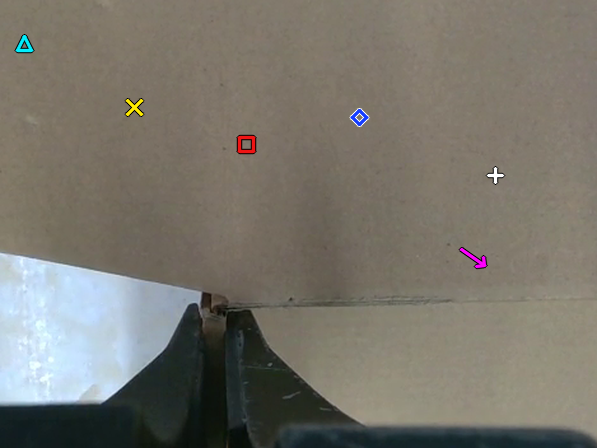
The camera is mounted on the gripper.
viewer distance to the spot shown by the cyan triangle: 14.3 cm
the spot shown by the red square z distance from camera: 14.9 cm
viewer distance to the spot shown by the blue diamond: 15.4 cm
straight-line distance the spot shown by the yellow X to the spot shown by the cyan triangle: 3.5 cm
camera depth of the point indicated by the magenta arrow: 15.7 cm
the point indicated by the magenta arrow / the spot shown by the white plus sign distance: 2.5 cm
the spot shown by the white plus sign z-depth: 15.9 cm
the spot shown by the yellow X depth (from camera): 14.6 cm
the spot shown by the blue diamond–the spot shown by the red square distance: 3.2 cm
